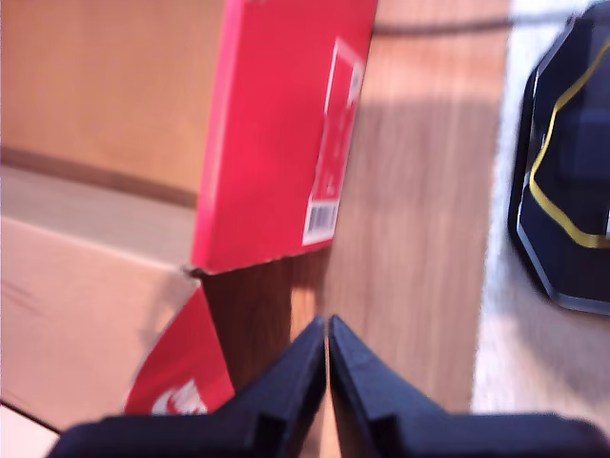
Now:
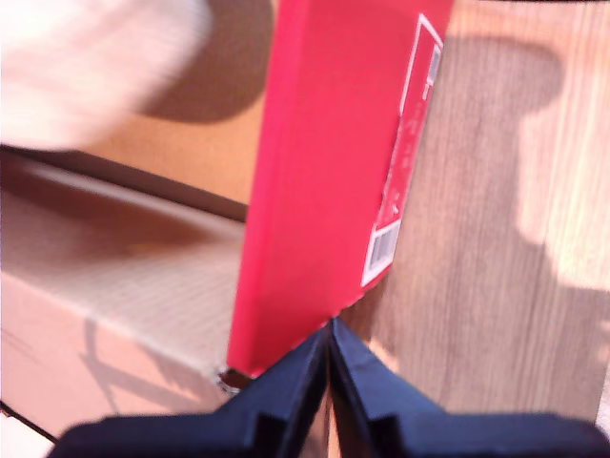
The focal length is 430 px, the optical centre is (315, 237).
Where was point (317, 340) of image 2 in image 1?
on the gripper
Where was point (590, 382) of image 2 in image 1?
[469, 313]
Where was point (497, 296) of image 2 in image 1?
[399, 250]
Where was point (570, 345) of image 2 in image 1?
[453, 285]
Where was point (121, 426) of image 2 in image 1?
on the gripper
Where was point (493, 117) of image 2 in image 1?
[390, 114]
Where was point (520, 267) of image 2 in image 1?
[415, 226]
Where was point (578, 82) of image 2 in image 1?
[446, 86]
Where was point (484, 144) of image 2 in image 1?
[385, 134]
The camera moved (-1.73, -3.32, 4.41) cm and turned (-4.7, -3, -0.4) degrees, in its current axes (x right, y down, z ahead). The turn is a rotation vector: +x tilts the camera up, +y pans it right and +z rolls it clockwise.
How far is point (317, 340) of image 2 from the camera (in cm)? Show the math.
Same point in image 1: it moves with the camera, so can't triangulate
Depth: about 11.3 cm
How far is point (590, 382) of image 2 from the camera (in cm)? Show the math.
Same point in image 1: (469, 313)
Lens distortion: small
With the camera's turn undone = (469, 313) rotated by (4.7, 3, 0.4) degrees = (493, 279)
Disparity in y = 279 - 382 = -103 px
Pixels from centre = 279 - 237 = 42 px
Depth = (focal length * move down - pixels from centre * move ahead) / disparity = (430 * (-3.32) - 42 * 4.41) / (-103) = (-1427.6 - 185.22) / (-103) = -1612.82 / (-103) = 15.7 cm
